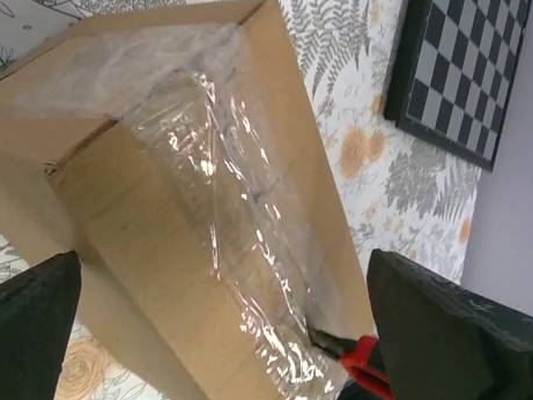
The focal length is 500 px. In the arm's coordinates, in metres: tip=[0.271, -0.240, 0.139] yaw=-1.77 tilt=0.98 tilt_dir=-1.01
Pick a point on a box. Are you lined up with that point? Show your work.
Box: pixel (94, 150)
Where the gripper would land if lowered vertically: (213, 257)
Offset right in the image ≈ -0.037 m
Offset up in the image ≈ 0.036 m
Image right, in the arm's axes = (cos(yaw), sin(yaw)) = (cos(-1.77), sin(-1.77)) = (-0.198, -0.980)
Image up, in the arm's axes = (-sin(yaw), cos(yaw)) = (0.980, -0.198)
Move = offset right × image right + offset up × image up = -0.037 × (-0.198, -0.980) + 0.036 × (0.980, -0.198) = (0.043, 0.029) m
New position = tip + move = (0.271, -0.240) + (0.043, 0.029) = (0.314, -0.211) m
Length of the move = √(0.043² + 0.029²) = 0.052 m
Lined up (within 0.02 m)? 0.052 ≥ 0.02, so no
